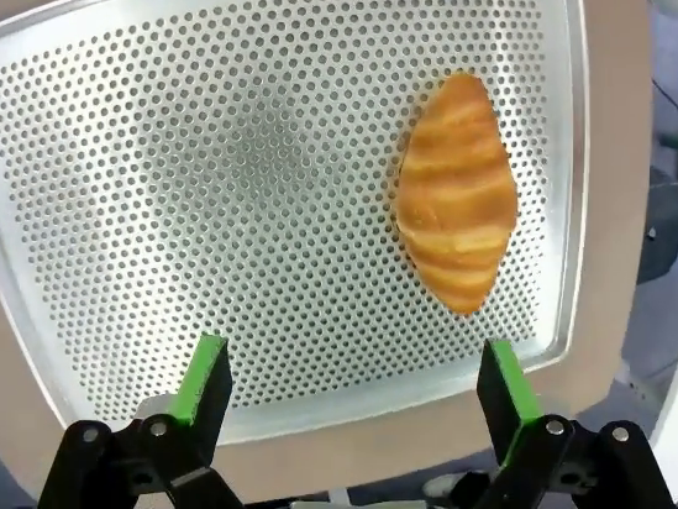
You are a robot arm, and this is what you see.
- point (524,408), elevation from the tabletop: 0.183 meters
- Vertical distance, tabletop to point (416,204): 0.032 meters
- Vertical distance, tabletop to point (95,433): 0.181 meters
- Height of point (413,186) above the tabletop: 0.028 meters
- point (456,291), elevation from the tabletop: 0.036 meters
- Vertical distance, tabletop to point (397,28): 0.000 meters
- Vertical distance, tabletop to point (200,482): 0.194 meters
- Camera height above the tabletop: 0.251 meters
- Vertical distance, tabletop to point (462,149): 0.038 meters
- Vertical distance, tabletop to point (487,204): 0.050 meters
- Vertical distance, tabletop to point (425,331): 0.000 meters
